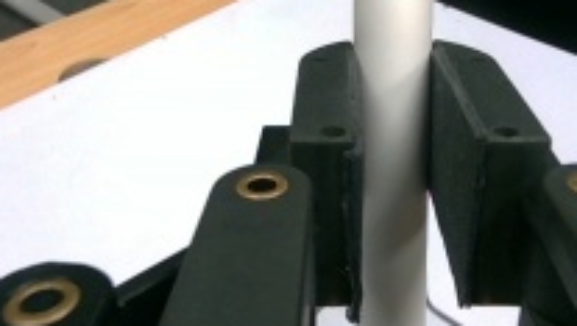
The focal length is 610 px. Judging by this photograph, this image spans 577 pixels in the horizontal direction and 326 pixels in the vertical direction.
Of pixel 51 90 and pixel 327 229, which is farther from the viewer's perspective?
pixel 51 90

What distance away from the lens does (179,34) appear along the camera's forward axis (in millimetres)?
441

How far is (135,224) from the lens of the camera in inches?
12.03

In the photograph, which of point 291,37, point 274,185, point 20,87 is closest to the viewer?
point 274,185

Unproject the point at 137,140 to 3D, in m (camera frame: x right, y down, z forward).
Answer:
(-0.084, -0.013, 0.351)

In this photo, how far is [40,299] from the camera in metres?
0.07

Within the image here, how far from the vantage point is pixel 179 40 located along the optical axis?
0.43 meters

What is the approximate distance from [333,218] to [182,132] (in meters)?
0.29

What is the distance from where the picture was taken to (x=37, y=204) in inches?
12.28

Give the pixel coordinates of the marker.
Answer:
(394,110)

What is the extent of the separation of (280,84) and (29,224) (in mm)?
173

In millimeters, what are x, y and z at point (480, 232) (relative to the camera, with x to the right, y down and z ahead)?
(26, 9, 80)

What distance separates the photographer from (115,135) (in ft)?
1.16

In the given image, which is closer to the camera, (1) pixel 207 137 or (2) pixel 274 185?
(2) pixel 274 185

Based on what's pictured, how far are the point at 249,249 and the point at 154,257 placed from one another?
235 millimetres

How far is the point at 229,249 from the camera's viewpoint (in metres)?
0.07

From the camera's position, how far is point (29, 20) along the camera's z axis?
1649 mm

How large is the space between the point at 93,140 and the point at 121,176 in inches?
1.39
